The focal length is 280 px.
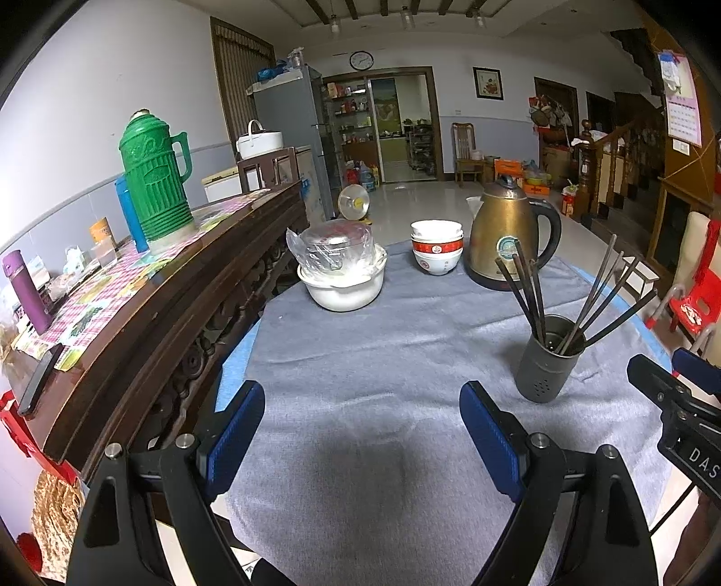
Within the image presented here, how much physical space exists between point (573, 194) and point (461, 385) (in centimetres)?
334.9

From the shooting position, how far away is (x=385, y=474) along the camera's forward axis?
285 mm

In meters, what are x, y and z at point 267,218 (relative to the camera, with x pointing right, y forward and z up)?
(-0.242, 0.670, 0.240)

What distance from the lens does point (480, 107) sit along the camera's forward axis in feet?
10.718

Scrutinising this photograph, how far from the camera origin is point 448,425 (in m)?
0.325

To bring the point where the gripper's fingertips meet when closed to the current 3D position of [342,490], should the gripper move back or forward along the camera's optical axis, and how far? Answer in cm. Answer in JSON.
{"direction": "forward", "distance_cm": 14.5}

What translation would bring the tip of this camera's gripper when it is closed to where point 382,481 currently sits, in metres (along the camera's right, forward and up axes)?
(0.027, 0.149, -0.165)

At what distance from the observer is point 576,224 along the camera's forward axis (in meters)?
2.301

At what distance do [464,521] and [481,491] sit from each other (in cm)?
4.2

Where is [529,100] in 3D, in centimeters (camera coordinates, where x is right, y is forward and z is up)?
(285.6, 297.0, 351.5)

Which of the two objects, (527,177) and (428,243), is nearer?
(428,243)

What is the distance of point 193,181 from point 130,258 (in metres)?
1.364

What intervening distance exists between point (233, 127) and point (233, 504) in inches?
106.83

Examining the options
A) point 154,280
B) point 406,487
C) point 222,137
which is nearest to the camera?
point 406,487

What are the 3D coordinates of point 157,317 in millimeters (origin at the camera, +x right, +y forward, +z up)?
(-295, 327, -10)

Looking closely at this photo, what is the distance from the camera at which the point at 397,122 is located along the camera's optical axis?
4.036 m

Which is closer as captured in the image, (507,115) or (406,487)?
(406,487)

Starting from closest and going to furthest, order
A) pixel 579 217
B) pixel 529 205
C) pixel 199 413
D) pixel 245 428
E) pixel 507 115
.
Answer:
pixel 245 428
pixel 199 413
pixel 529 205
pixel 579 217
pixel 507 115

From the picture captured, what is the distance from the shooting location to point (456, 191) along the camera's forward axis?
3505 millimetres

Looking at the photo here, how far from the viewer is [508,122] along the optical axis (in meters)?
3.316

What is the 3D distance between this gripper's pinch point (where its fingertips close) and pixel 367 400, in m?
0.258

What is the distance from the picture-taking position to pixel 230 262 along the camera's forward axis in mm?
523

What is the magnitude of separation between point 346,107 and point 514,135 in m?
2.844

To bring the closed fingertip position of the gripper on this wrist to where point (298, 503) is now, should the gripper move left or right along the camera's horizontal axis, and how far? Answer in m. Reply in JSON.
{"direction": "left", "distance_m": 0.072}

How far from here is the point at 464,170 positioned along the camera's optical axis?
3.811 metres

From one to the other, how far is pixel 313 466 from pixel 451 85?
493.0cm

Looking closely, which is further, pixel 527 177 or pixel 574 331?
pixel 527 177
